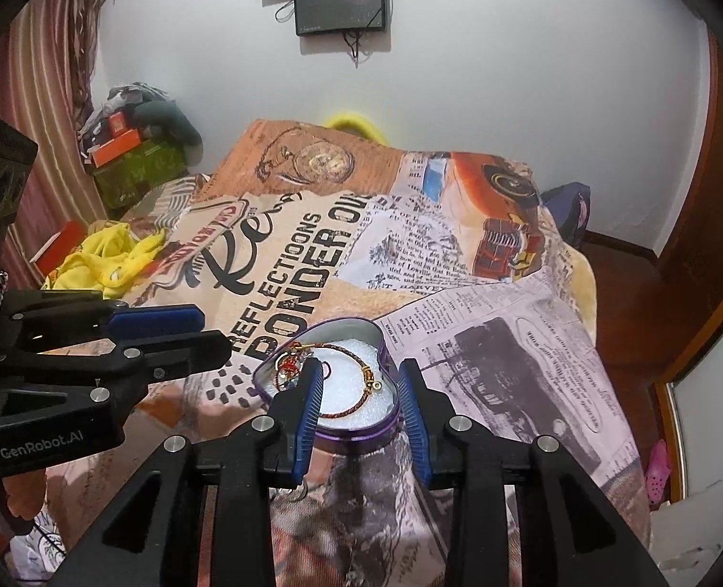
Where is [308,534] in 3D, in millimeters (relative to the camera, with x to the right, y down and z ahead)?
(-31, 146, 133)

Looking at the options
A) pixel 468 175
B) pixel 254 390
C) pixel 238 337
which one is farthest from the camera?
pixel 468 175

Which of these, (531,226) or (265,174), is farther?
(265,174)

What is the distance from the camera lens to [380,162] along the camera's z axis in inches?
25.62

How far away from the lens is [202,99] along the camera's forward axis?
118.7cm

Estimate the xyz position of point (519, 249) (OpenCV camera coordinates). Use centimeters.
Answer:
(22.5, -6.3, 37.6)

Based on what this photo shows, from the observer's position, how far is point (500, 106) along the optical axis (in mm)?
1026

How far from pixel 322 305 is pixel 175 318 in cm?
16.2

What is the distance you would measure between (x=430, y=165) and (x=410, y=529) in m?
0.724

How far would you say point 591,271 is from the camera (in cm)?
39.2

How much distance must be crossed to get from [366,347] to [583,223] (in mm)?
1346

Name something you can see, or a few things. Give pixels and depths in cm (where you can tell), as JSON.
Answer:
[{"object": "newspaper-print bedspread", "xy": [319, 247], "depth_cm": 34.1}, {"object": "purple heart-shaped tin", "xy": [350, 386], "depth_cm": 19.7}, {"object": "small trinket", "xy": [354, 573]}]

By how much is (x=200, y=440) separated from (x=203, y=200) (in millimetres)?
523

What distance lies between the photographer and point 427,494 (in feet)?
0.477

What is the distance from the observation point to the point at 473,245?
36.9 cm

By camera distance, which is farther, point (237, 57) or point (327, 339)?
point (237, 57)

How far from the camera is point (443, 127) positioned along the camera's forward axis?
3.848 ft

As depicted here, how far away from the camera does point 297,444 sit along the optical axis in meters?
0.073
